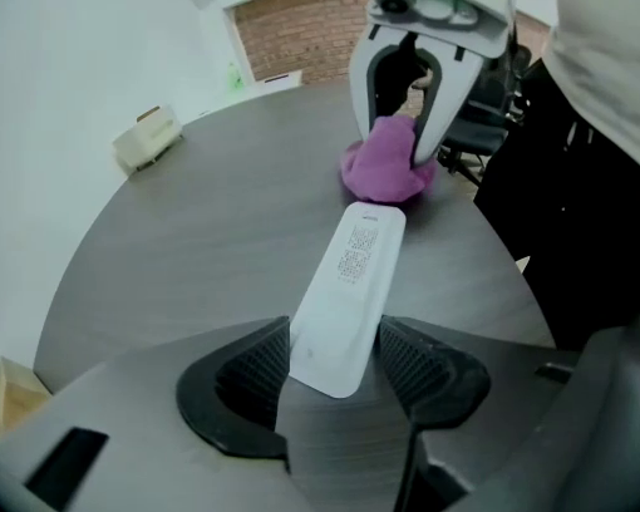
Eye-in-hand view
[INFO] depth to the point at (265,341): 7.6cm
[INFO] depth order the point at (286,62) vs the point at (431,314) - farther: The point at (286,62)
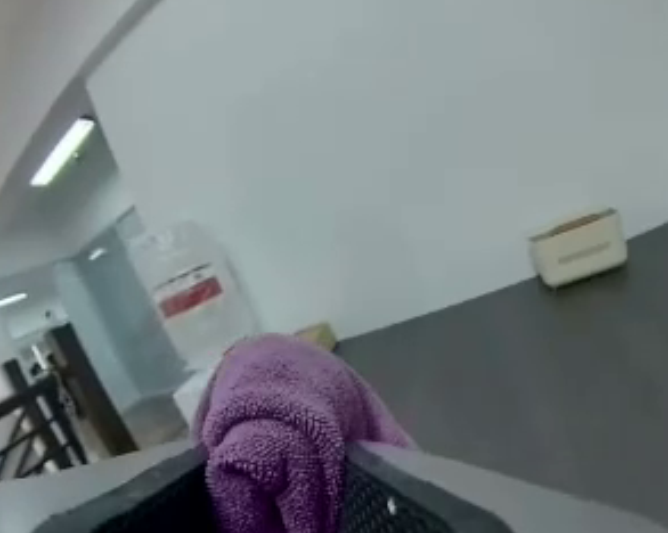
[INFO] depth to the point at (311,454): 8.7cm
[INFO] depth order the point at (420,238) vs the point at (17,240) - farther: The point at (17,240)
